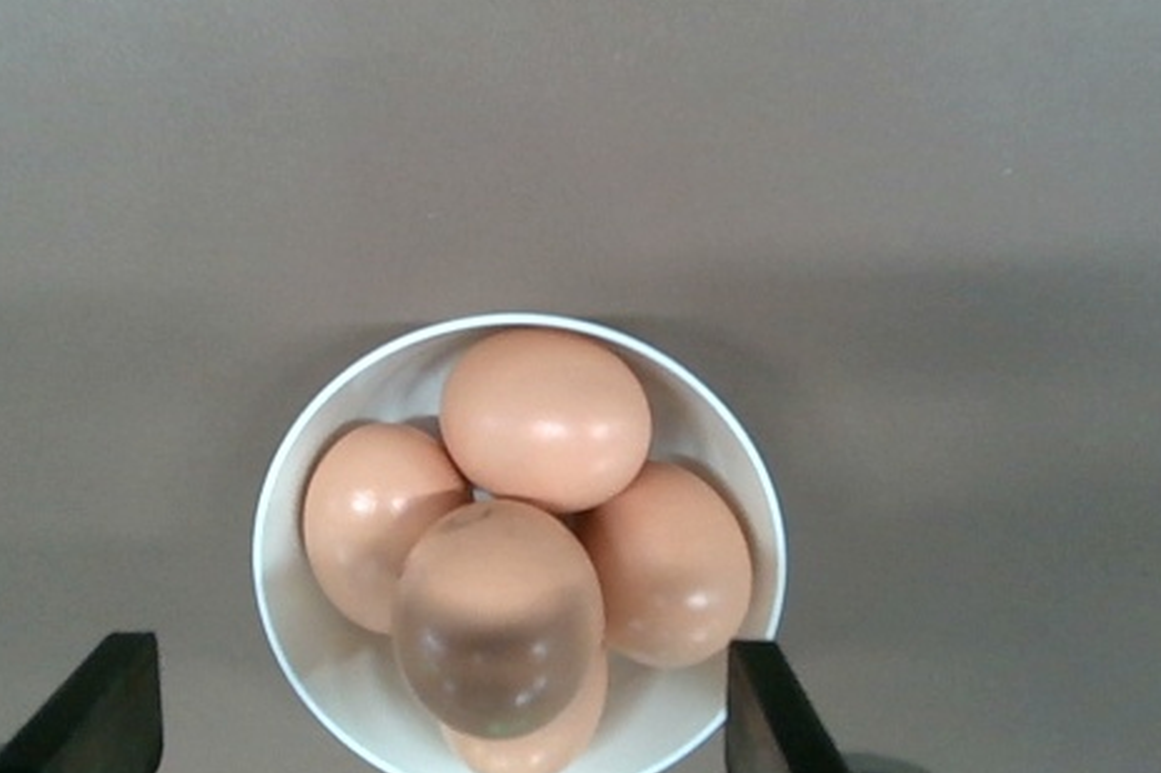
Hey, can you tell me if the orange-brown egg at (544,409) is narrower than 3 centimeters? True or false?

False.

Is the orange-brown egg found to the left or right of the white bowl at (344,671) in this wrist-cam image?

Right.

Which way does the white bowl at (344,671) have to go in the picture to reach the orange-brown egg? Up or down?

Up.

